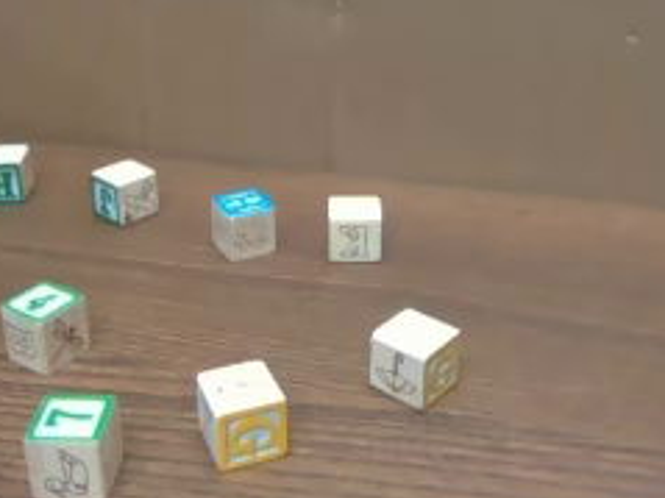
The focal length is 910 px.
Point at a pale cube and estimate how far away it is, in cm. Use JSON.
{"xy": [73, 432], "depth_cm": 34.4}
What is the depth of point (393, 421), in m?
0.400
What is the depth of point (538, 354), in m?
0.448
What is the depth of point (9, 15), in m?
0.685
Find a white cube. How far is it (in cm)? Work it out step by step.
Pixel: (413, 360)
Edges: (374, 337), (456, 378)
Size in pixels = √((456 - 374)² + (378 - 337)²) = 92 px
Actual size ≈ 4.3 cm
Distance = focal length · actual size / size in pixels = 910 · 4.3 / 92 = 42.5 cm
